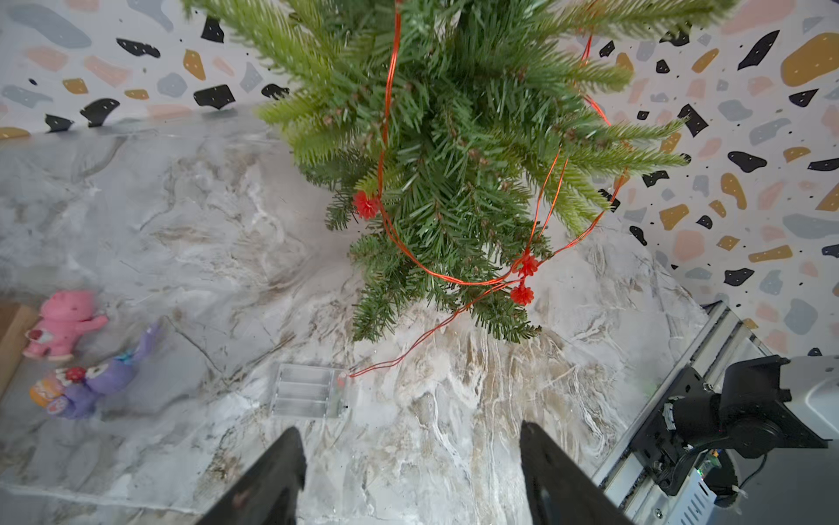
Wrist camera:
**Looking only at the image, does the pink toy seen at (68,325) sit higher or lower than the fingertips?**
Higher.

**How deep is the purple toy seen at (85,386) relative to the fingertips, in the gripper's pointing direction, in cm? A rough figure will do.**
About 13 centimeters.

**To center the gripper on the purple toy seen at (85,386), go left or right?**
Left.

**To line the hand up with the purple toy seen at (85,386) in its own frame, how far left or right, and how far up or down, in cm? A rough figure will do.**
Left: 30 centimeters; down: 12 centimeters.

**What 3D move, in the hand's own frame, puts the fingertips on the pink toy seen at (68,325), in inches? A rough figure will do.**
Left: 13 inches; down: 3 inches; forward: 7 inches.

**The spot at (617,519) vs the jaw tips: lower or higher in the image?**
Lower.

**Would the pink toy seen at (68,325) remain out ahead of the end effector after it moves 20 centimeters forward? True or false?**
False.

